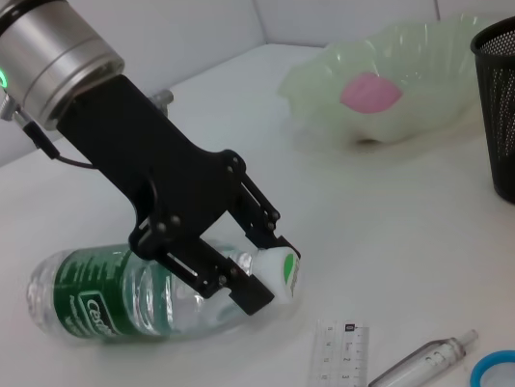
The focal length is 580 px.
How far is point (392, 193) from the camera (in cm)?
44.5
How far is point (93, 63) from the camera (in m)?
0.282
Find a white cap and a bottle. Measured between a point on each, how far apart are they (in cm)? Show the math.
White cap: at (275, 265), depth ≈ 32.4 cm
Bottle: at (98, 292), depth ≈ 33.5 cm
Gap in the image plane ≈ 10.2 cm
Depth gap = 33.5 - 32.4 = 1.1 cm
Total distance = √(gap in the image plane² + depth gap²) = √(10.2² + 1.1²) = 10.3 cm
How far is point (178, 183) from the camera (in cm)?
29.1
